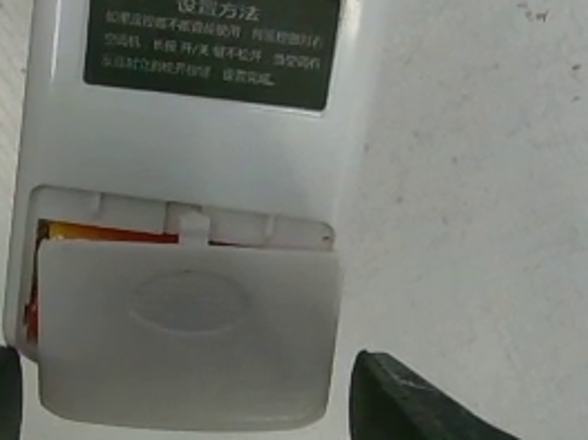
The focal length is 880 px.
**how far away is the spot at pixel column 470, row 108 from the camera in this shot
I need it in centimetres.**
33.7 centimetres

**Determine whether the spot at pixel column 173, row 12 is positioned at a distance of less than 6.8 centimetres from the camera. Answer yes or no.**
No

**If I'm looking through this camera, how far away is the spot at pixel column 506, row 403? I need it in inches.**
14.6 inches

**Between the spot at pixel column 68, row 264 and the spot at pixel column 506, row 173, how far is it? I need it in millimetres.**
245 millimetres

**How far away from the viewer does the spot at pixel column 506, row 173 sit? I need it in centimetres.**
34.5 centimetres

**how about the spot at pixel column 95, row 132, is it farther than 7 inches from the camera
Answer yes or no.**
No

